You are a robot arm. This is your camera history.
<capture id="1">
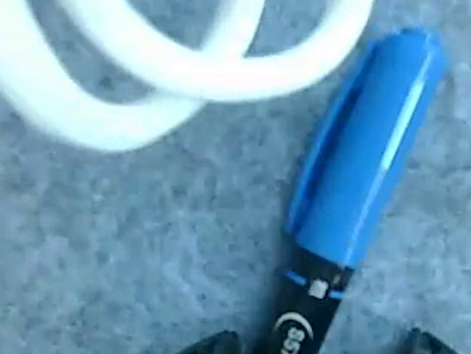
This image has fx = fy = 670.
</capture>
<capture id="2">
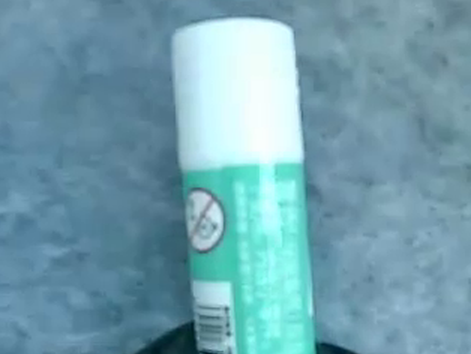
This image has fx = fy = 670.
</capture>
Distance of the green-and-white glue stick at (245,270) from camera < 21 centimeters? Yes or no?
Yes

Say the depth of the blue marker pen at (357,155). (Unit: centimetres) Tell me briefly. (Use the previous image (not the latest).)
About 11.1 centimeters.

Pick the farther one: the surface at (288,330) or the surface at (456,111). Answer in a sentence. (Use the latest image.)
That would be the surface at (456,111).

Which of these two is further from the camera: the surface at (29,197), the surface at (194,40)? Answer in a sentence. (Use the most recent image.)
That would be the surface at (29,197).

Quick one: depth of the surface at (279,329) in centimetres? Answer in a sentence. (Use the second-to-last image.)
That's 11.4 centimeters.

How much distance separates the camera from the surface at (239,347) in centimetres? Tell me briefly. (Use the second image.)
Approximately 10.7 centimeters.

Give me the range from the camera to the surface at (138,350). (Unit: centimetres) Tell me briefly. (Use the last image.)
12.8 centimeters, roughly.

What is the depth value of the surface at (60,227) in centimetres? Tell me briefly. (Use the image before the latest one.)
12.7 centimeters from the camera.

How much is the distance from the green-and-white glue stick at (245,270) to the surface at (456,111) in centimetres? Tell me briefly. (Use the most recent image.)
Just about 5.4 centimeters.

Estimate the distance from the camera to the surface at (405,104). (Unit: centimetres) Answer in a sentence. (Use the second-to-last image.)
I'd say 11.0 centimeters.

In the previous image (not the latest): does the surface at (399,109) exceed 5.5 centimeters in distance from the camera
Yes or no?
Yes

